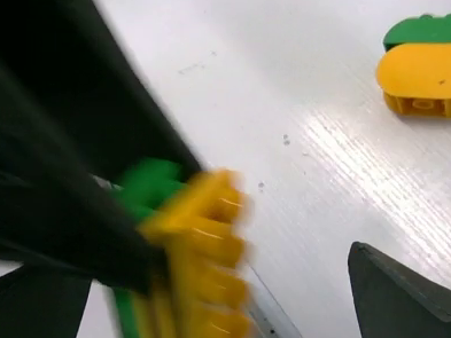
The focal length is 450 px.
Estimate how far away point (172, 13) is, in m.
0.445
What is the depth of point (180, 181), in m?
0.131
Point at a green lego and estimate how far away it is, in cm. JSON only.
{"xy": [426, 29], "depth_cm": 29.2}
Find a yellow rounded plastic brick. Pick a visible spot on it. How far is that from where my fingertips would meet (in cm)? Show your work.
Where the fingertips would meet: pixel (218, 252), depth ≈ 14.9 cm
Yellow rounded plastic brick: pixel (426, 78), depth ≈ 28.4 cm
Forward = object depth - fingertip depth = 28.4 - 14.9 = 13.5 cm
Right of the fingertips ≈ 12.6 cm
Down from the fingertips ≈ -9.3 cm
Straight-line distance = √(forward² + right² + down²) = √(13.5² + 12.6² + (-9.3)²) = 20.7 cm
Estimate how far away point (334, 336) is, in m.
0.299
